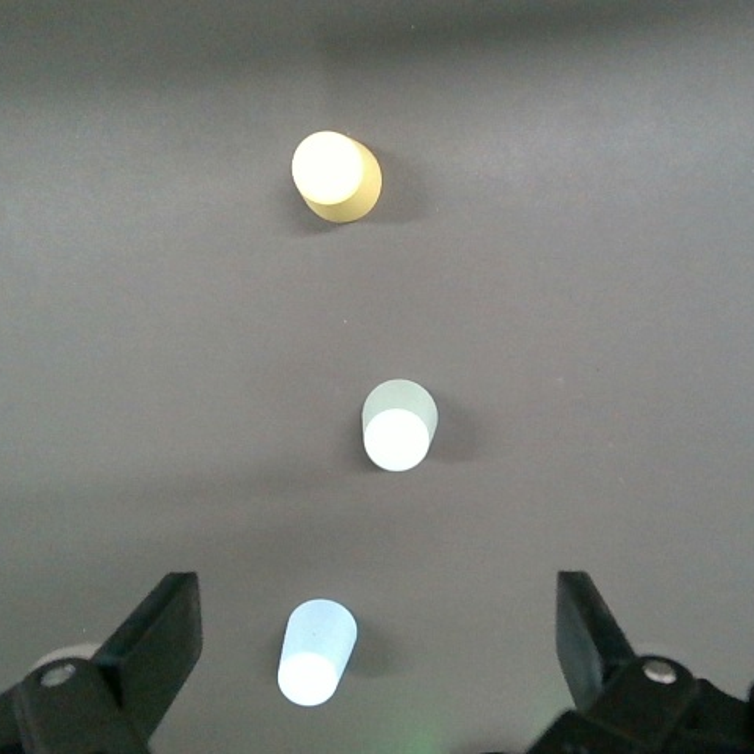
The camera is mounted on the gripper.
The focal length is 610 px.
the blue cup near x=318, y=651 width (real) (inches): 2.6
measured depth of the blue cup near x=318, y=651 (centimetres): 57.7
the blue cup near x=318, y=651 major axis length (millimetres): 106
